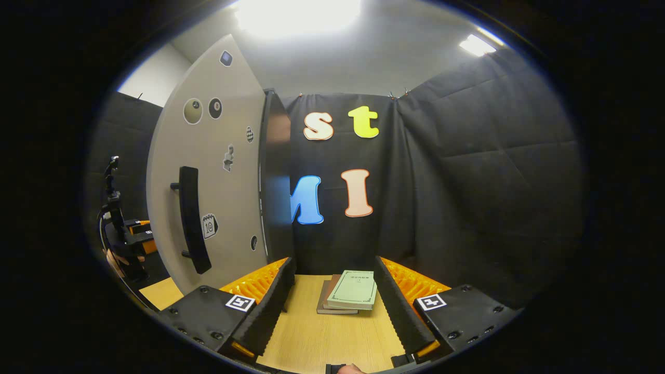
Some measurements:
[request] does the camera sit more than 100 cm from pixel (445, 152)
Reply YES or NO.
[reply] NO.
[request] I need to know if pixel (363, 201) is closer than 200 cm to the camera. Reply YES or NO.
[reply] YES.
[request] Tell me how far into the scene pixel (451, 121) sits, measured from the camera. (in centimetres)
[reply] 56.3 cm.
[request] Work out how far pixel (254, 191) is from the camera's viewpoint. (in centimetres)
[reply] 37.3 cm.
